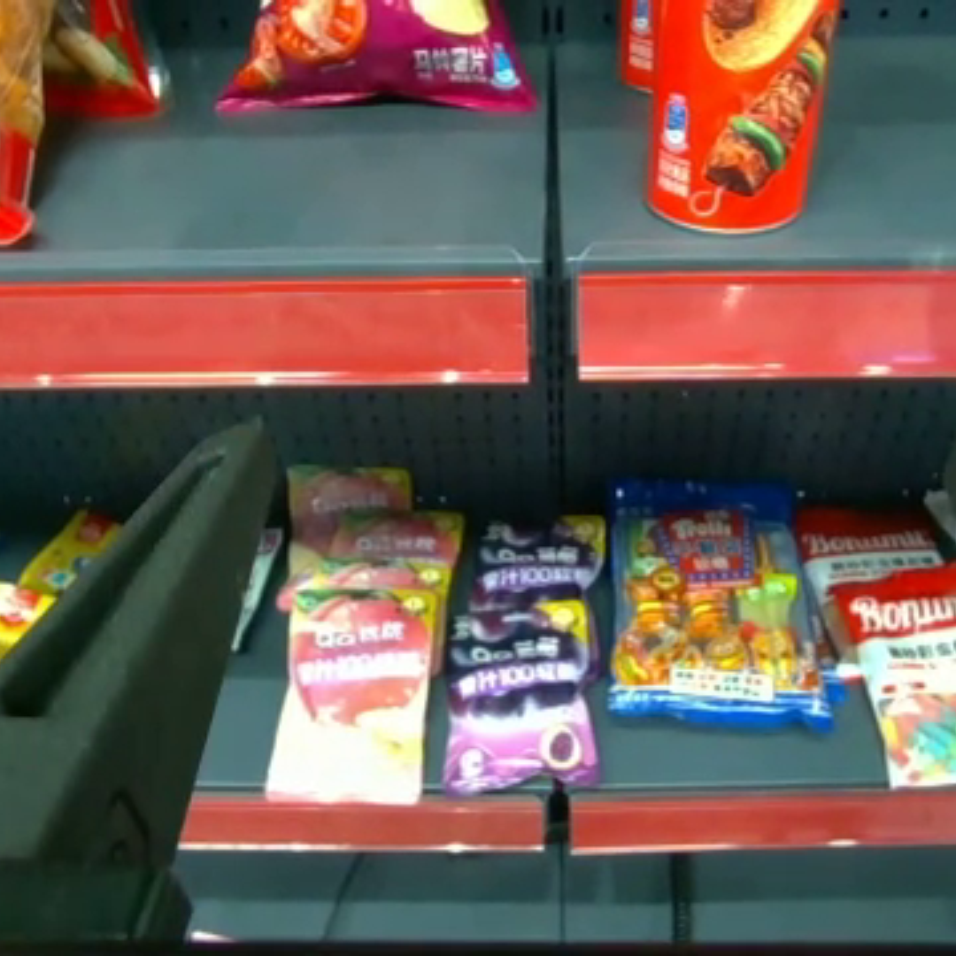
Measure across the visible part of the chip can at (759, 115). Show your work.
Physical size ≈ 6.2 cm
Edge pixels: (653, 109), (818, 119)
Apparent size = √((818 - 653)² + (119 - 109)²) = 165 px
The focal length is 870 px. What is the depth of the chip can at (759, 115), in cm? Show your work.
Distance from the camera = focal length × physical size / apparent size = 870 × 6.2 / 165 = 32.7 cm
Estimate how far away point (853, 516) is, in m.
0.789
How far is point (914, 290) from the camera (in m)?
0.316
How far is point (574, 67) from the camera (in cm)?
50.2
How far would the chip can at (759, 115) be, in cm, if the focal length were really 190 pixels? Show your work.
Distance from the camera = focal length × physical size / apparent size = 190 × 6.2 / 165 = 7.1 cm
